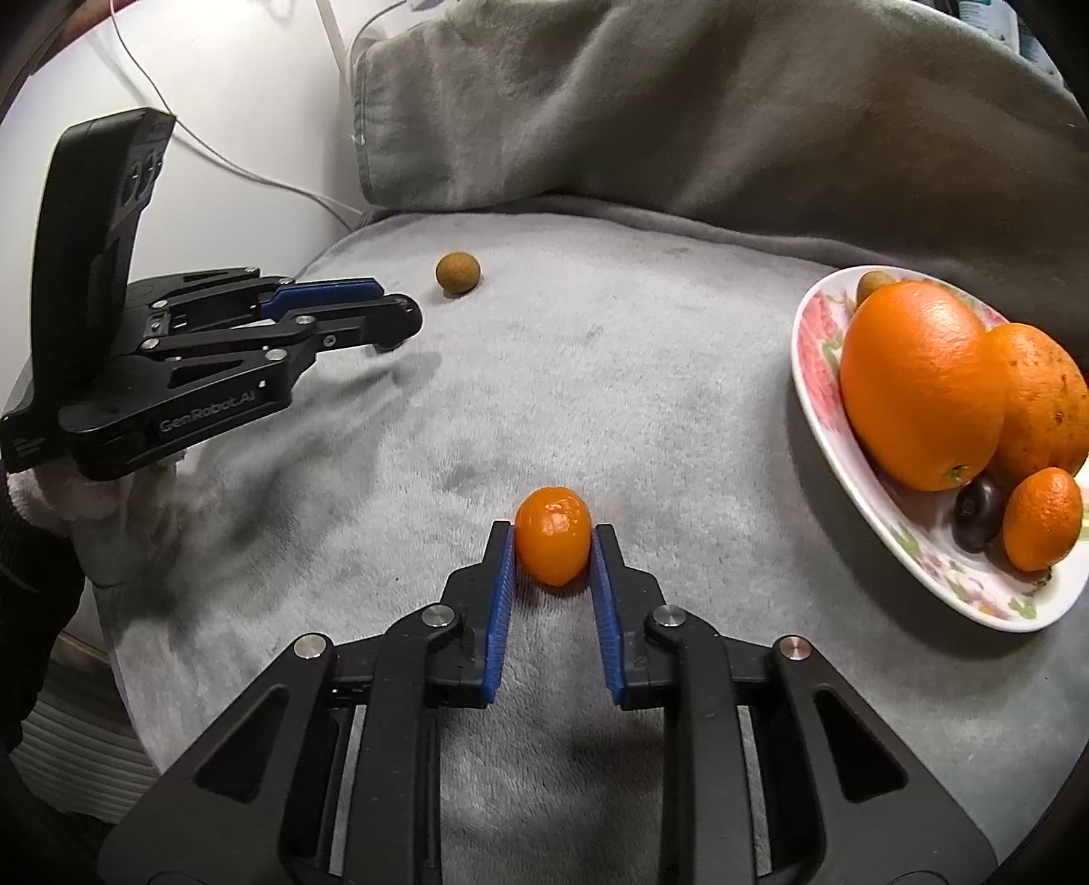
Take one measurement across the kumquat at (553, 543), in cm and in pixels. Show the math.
Actual span ≈ 3.2 cm
Endpoints: (553, 487), (553, 592)
Span in pixels = 592 - 487 = 105 px
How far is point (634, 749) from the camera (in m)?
0.086
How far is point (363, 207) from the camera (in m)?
0.376
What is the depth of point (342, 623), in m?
0.124
